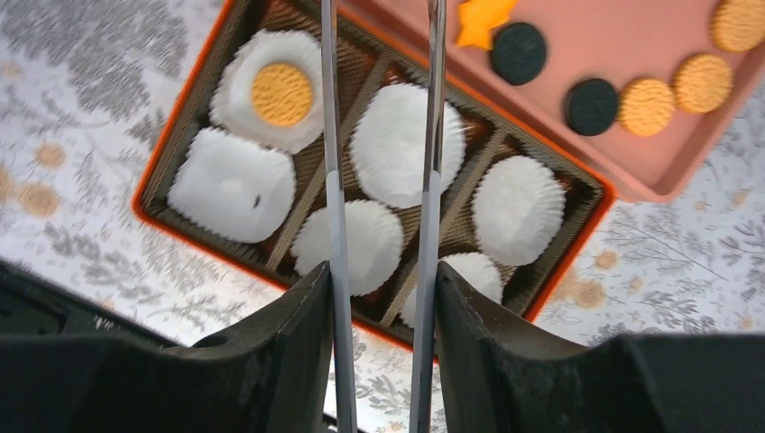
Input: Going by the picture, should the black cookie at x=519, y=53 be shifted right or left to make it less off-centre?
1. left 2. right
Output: 1.
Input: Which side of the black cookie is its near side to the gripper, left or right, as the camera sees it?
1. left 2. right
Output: 1.
